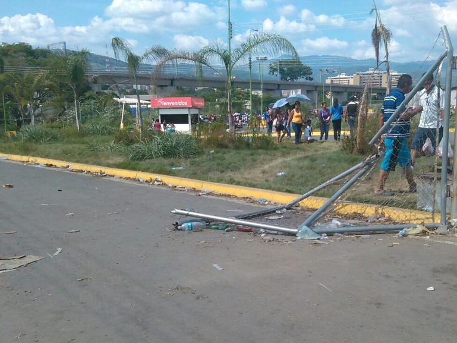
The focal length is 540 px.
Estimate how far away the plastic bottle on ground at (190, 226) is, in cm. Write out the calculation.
Edges: (177, 227), (206, 225)
Physical size ≈ 39.7 cm
Apparent size = √((206 - 177)² + (227 - 225)²) = 29 px
Distance = focal length × physical size / apparent size = 540 × 39.7 / 29 = 739.2 cm
